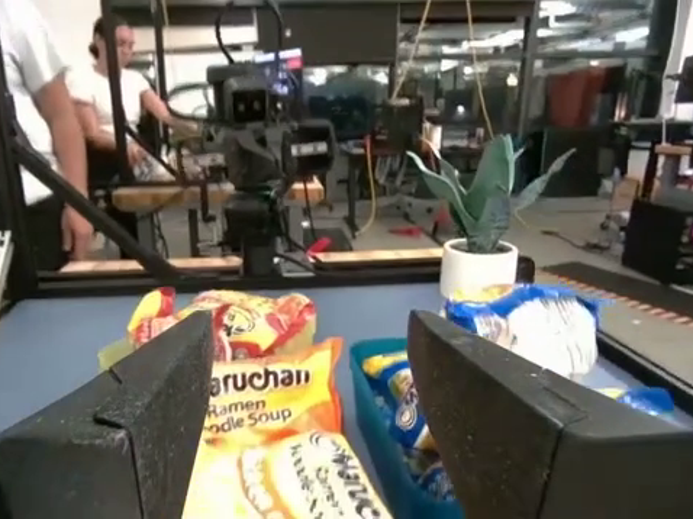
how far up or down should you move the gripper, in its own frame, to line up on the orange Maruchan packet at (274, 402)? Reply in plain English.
The up/down offset of the orange Maruchan packet at (274, 402) from the tool axis, in the gripper's frame, is 12.7 centimetres down.
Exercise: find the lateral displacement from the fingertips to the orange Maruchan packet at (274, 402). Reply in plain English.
Compared with the fingertips, the orange Maruchan packet at (274, 402) sits off to the side by 1.3 centimetres to the left.
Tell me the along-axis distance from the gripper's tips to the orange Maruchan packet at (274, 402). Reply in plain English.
Along the tool axis, the orange Maruchan packet at (274, 402) sits beyond the tool tip by 14.0 centimetres.
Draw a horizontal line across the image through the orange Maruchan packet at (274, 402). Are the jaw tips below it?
No.
